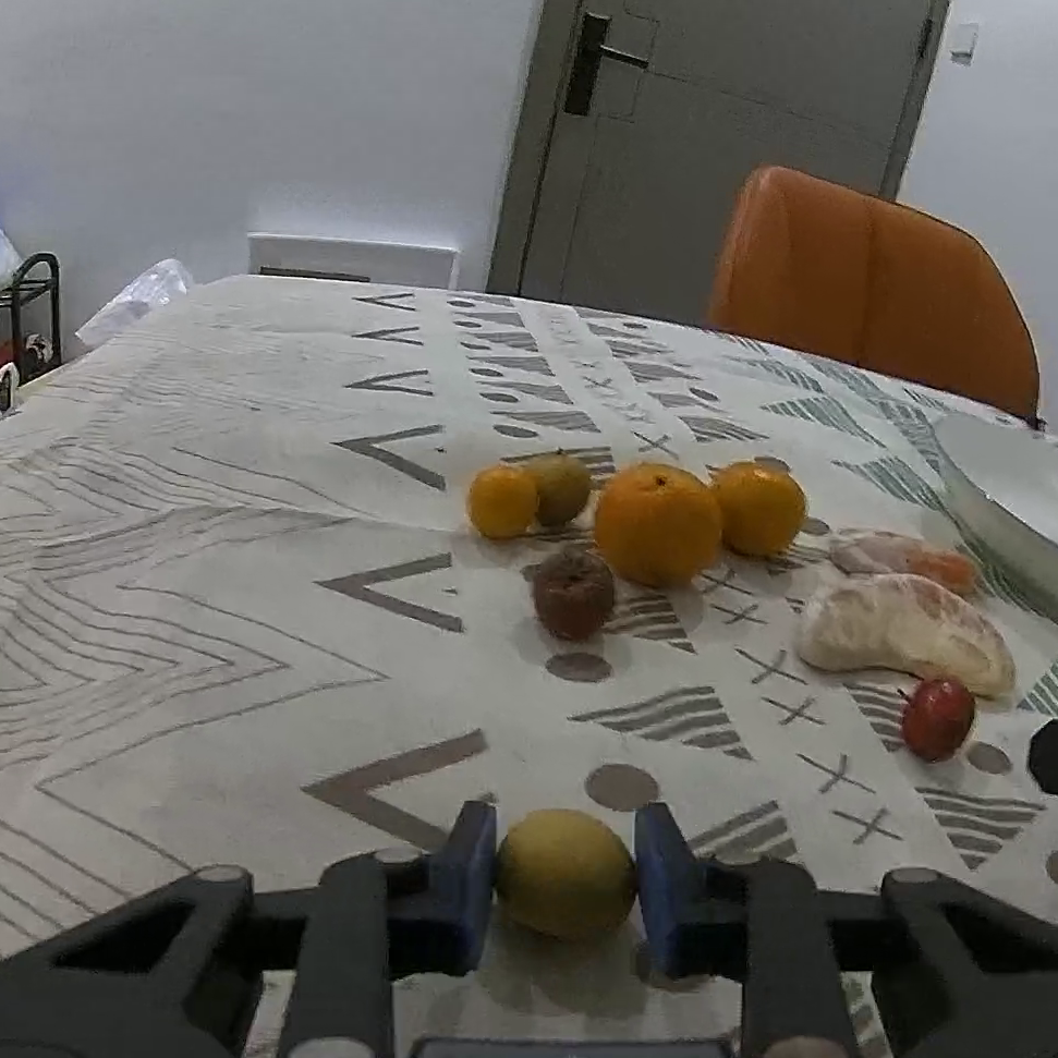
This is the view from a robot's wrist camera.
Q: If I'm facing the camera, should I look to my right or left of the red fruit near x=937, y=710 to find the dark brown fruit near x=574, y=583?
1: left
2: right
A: 2: right
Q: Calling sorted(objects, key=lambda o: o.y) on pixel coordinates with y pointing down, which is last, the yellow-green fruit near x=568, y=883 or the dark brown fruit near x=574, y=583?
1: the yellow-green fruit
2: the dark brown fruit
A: 1: the yellow-green fruit
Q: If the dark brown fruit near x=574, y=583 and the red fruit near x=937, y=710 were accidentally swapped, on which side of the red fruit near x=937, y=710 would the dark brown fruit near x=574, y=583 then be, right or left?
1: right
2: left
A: 1: right
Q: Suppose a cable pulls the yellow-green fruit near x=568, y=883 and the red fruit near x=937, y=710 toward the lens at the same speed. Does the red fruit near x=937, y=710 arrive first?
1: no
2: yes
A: 1: no
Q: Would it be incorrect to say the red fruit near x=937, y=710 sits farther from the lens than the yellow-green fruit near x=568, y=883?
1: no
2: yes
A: 1: no
